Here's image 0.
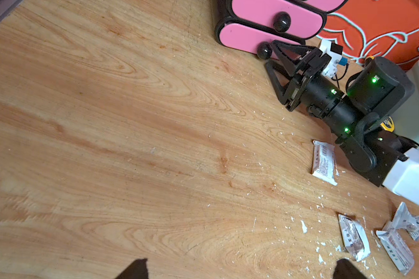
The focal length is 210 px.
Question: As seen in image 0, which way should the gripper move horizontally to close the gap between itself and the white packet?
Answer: right

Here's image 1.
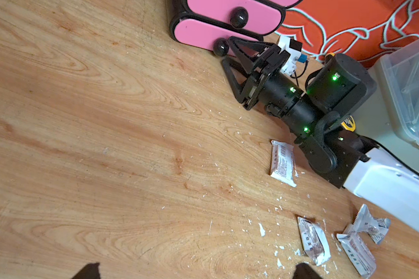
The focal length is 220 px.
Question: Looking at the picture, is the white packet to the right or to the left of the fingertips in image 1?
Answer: right

